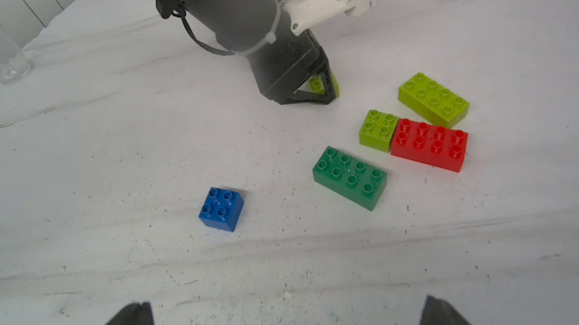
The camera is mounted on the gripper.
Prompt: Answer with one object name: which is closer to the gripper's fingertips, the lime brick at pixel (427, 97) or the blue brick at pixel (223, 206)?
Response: The blue brick

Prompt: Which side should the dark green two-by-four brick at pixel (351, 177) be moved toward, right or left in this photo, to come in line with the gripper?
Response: Left

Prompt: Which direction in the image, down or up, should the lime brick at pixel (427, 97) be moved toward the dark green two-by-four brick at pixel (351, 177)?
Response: Down

